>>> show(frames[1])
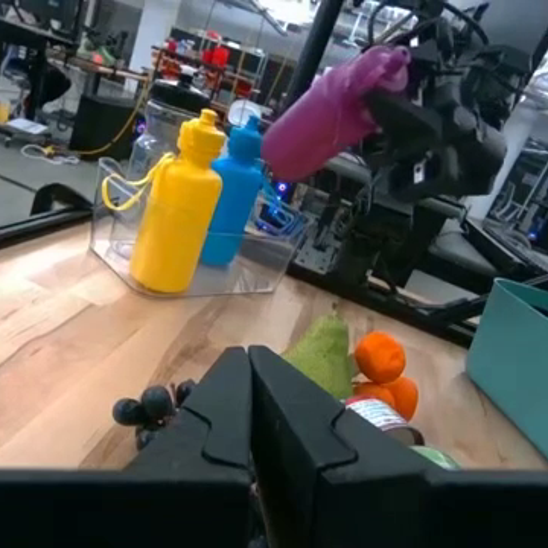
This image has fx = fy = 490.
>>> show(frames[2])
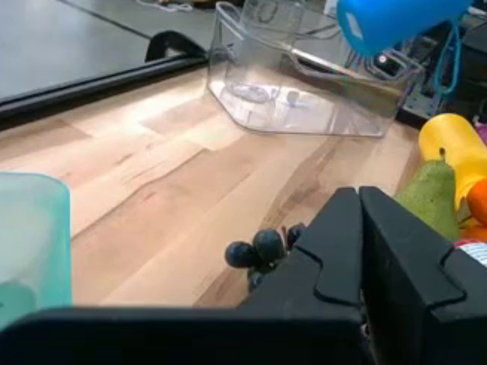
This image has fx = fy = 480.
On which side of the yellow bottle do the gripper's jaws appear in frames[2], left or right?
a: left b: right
a
